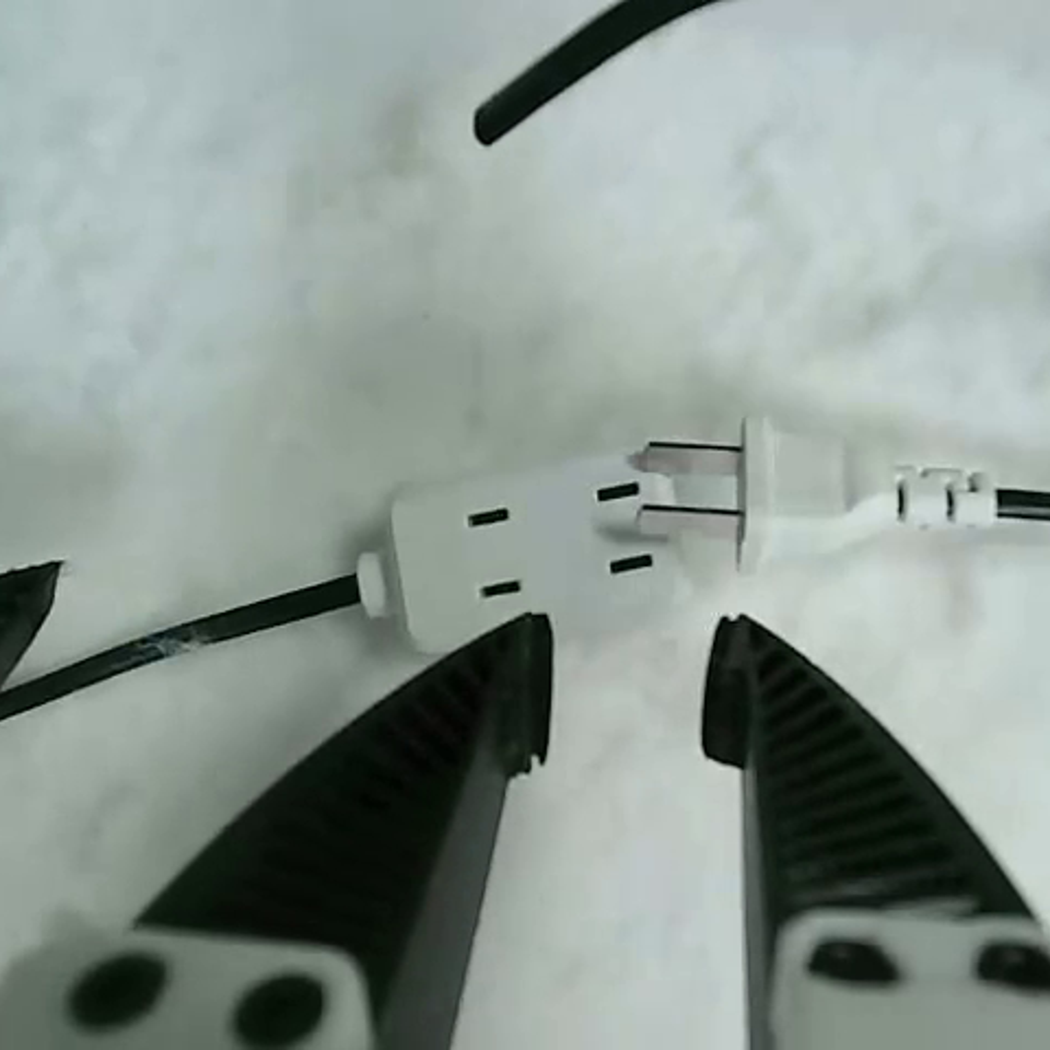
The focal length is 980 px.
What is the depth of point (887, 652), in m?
0.169
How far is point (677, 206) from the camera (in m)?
0.183
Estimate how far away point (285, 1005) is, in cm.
7.2
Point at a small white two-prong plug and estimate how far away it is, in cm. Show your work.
Pixel: (812, 497)
Opposite edges: (802, 437), (825, 555)
Apparent size = sqrt((825 - 802)**2 + (555 - 437)**2) = 120 px
Actual size ~ 2.1 cm
Distance from the camera = focal length * actual size / apparent size = 980 * 2.1 / 120 = 17.1 cm
